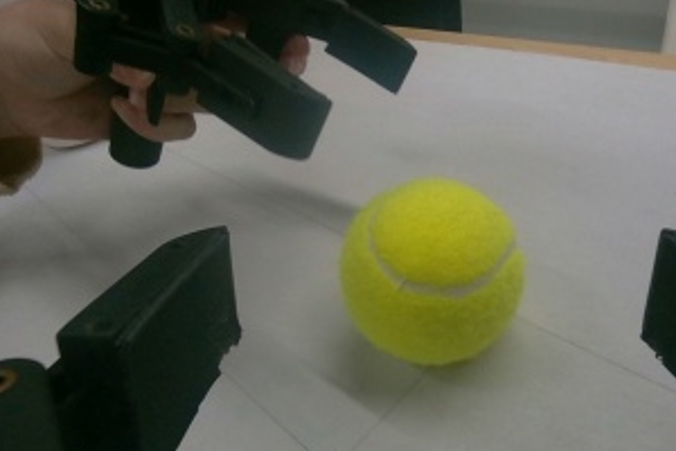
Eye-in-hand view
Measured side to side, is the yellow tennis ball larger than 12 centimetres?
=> no
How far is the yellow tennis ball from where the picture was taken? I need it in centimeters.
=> approximately 15.1 centimetres
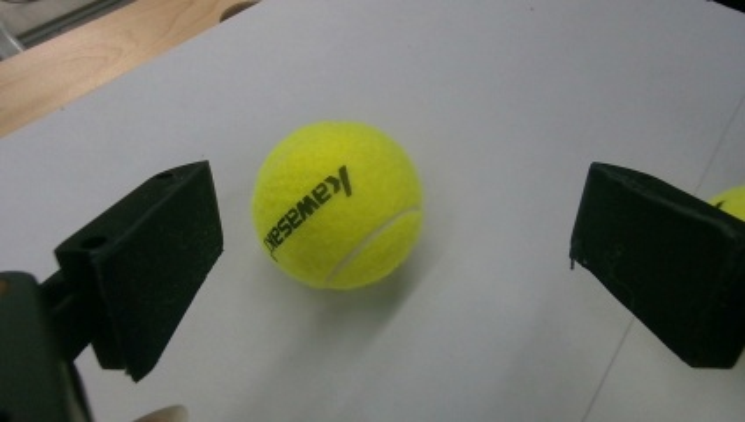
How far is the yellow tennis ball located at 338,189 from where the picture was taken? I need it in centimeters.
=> approximately 12.0 centimetres
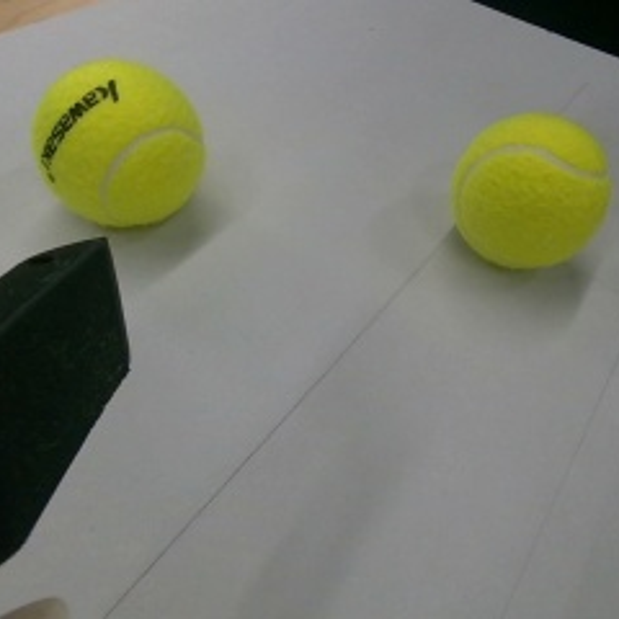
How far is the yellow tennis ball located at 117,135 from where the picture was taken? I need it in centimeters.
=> approximately 20.2 centimetres
